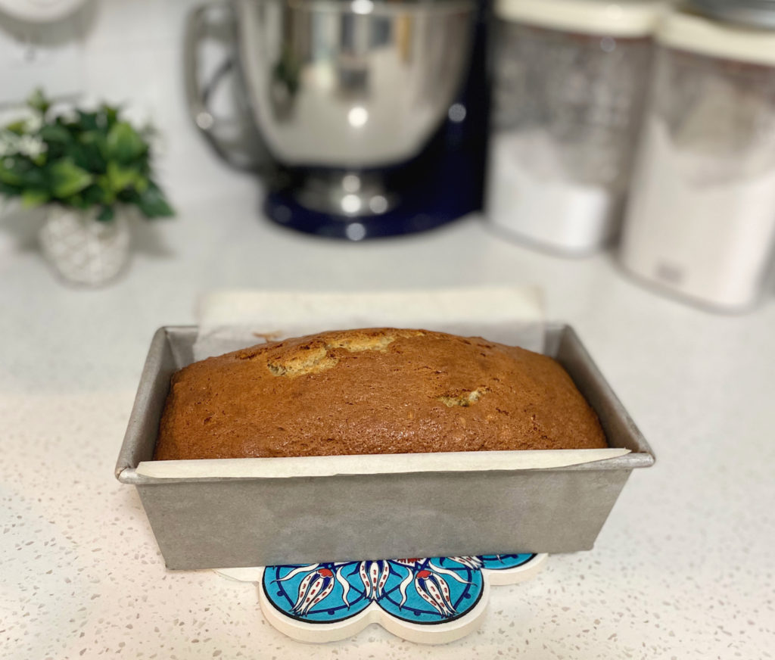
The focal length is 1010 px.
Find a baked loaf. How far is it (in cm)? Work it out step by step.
Location: (373, 400)
Edge pixels: (168, 403), (580, 396)
Apparent size = √((580 - 168)² + (403 - 396)²) = 412 px
True size ≈ 20.6 cm
Depth = focal length · true size / apparent size = 1010 · 20.6 / 412 = 50.5 cm
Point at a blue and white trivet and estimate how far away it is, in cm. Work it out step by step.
Location: (386, 594)
Edge pixels: (221, 573), (542, 566)
Apparent size = √((542 - 221)² + (573 - 566)²) = 321 px
True size ≈ 15.6 cm
Depth = focal length · true size / apparent size = 1010 · 15.6 / 321 = 49.1 cm
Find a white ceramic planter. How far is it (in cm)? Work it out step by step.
Location: (85, 244)
Edge pixels: (40, 231), (129, 258)
Apparent size = √((129 - 40)² + (258 - 231)²) = 93 px
True size ≈ 6.9 cm
Depth = focal length · true size / apparent size = 1010 · 6.9 / 93 = 74.9 cm
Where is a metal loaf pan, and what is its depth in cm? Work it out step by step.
Location: (379, 490)
Edge pixels: (123, 483), (650, 463)
Apparent size = √((650 - 123)² + (483 - 463)²) = 527 px
True size ≈ 25.0 cm
Depth = focal length · true size / apparent size = 1010 · 25.0 / 527 = 47.9 cm
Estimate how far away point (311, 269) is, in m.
0.833
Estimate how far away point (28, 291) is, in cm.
76.4
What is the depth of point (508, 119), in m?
0.877
